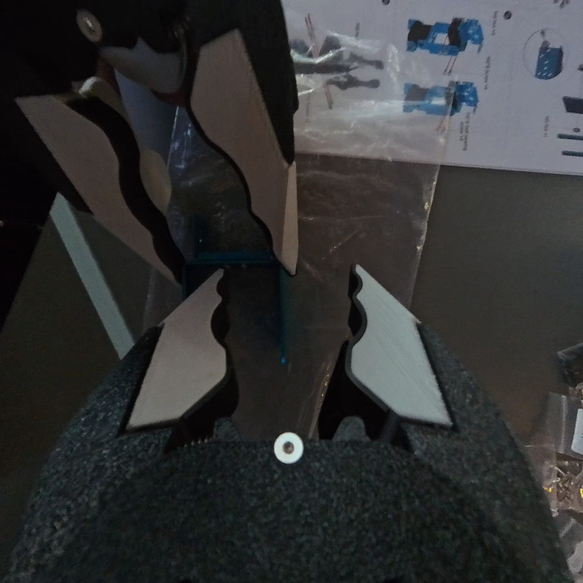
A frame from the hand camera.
- Depth to the white instruction sheet at <441, 79>, please. A rough figure will do. Use a full sentence.
- The distance from the camera to the white instruction sheet at <441, 79> is 17 cm.
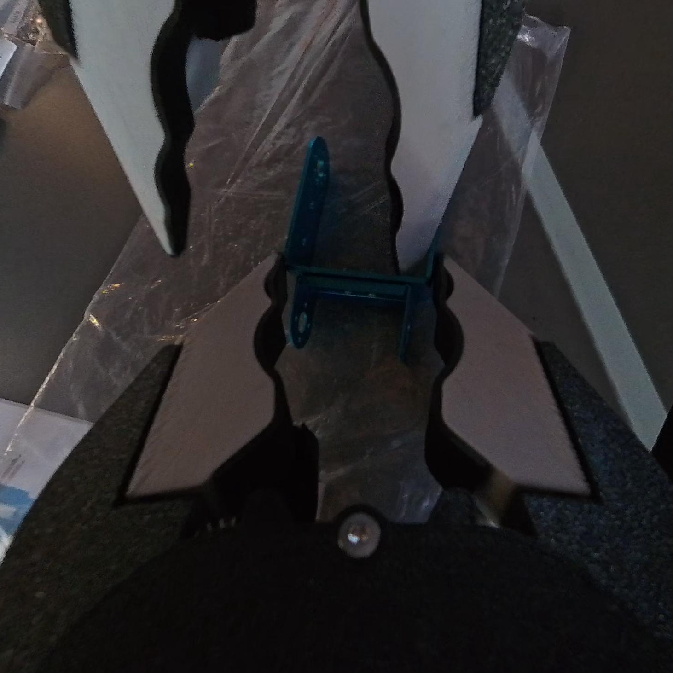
- Depth to the blue metal bracket assembly at <349, 285>, please. A rough figure will do. Use a full sentence.
- The distance from the camera to the blue metal bracket assembly at <349, 285> is 14 cm.
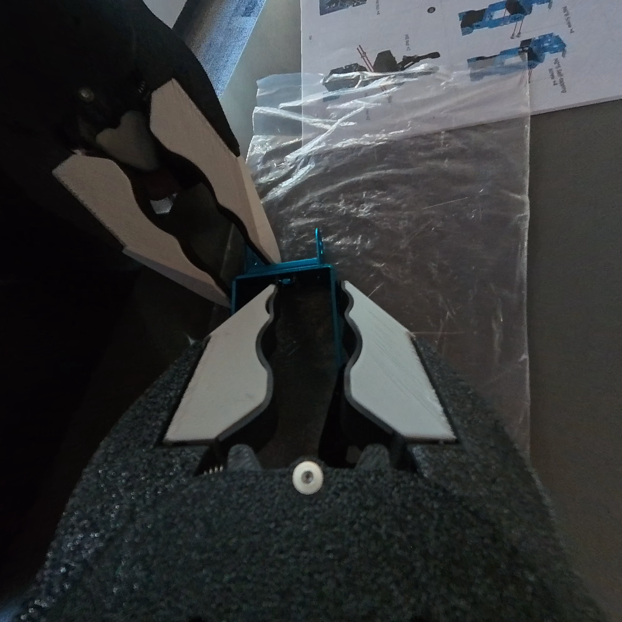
- Depth to the printed instruction sheet at <404, 27>, please. A rough figure will do. Use a full sentence.
- The distance from the camera to the printed instruction sheet at <404, 27> is 19 cm.
